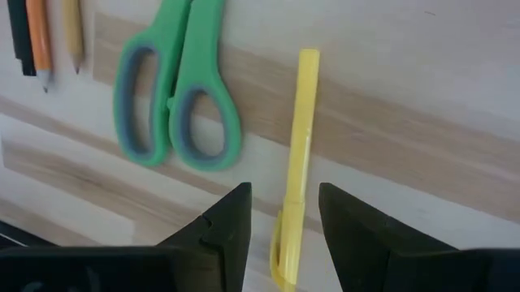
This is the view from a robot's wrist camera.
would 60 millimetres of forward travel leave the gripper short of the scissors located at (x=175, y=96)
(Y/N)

N

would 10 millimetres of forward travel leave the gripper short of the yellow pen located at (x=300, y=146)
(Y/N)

Y

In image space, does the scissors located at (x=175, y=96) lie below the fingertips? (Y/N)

N

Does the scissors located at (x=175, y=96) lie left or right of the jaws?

left

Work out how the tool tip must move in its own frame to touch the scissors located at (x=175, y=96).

left 54 millimetres, up 33 millimetres and forward 40 millimetres

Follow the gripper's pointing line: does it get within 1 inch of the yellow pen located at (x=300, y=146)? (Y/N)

Y

